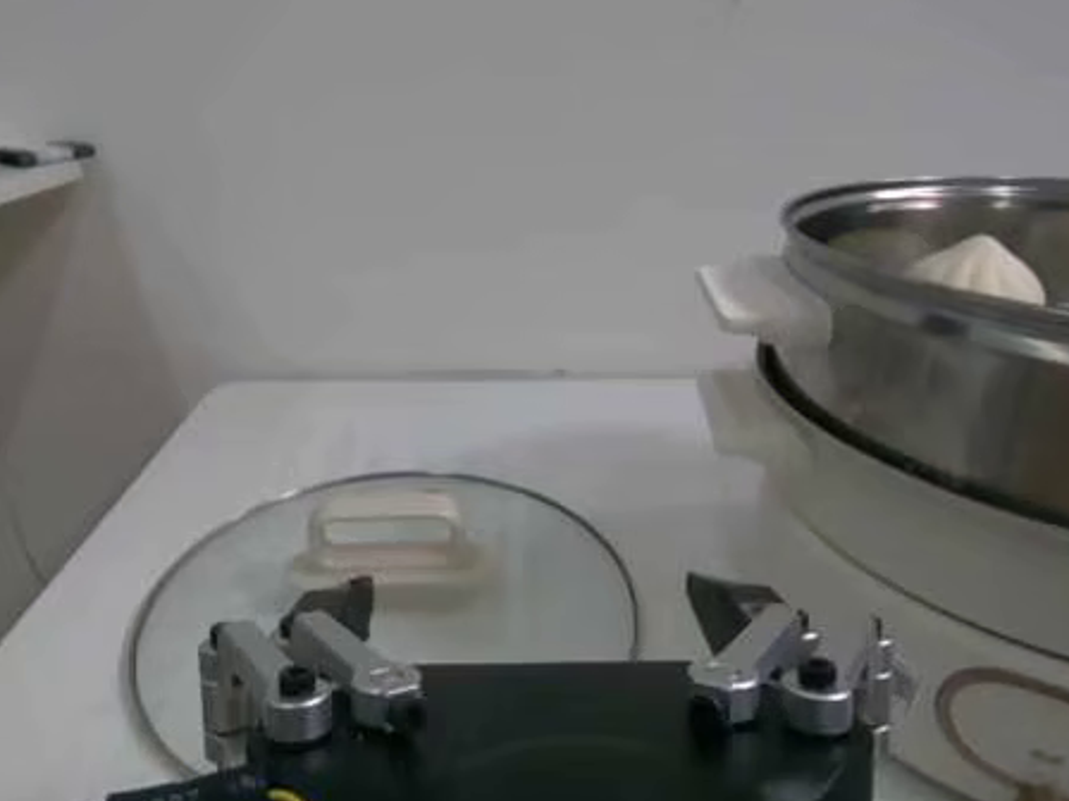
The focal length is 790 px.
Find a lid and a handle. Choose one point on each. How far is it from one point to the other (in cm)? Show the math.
Lid: at (502, 587), depth ≈ 47.0 cm
Handle: at (767, 308), depth ≈ 33.1 cm
Offset across the image ≈ 18.6 cm
Depth offset = 47.0 - 33.1 = 13.9 cm
Straight-line distance = √(offset across the image² + depth offset²) = √(18.6² + 13.9²) = 23.2 cm
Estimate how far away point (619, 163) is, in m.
0.68
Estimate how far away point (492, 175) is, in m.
0.69
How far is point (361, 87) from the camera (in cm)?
66.1
